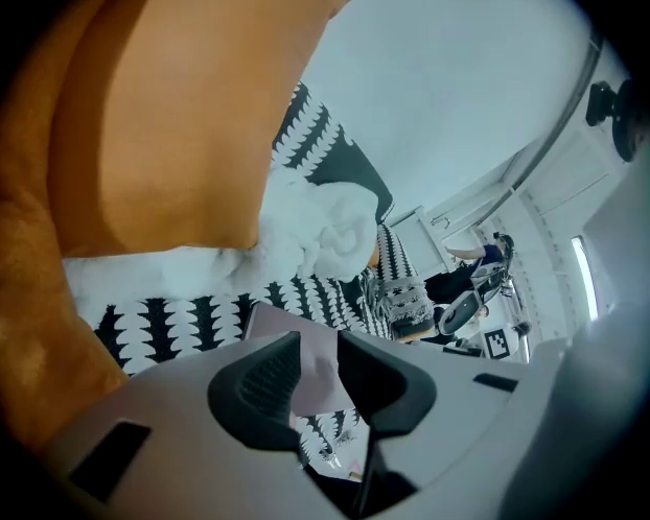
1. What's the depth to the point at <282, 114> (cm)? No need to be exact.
Approximately 11 centimeters
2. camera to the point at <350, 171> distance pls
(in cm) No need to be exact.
Approximately 41 centimeters
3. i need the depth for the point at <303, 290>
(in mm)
Approximately 354 millimeters
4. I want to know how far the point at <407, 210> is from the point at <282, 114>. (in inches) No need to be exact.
Approximately 45 inches
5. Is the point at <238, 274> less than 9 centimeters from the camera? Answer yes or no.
No
